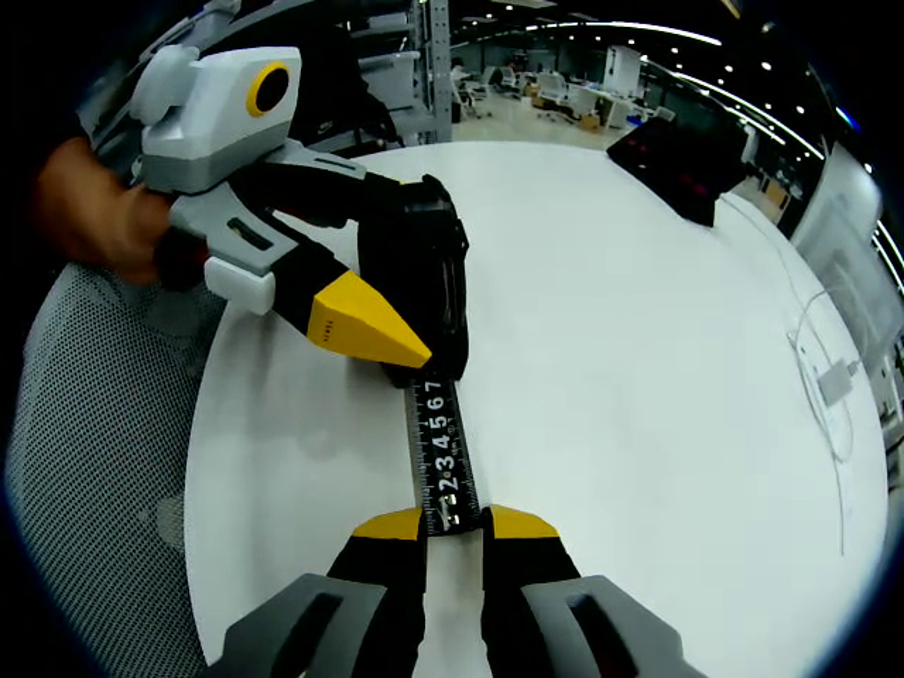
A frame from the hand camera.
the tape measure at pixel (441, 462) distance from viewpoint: 11.6cm
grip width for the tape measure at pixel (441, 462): 2.3cm
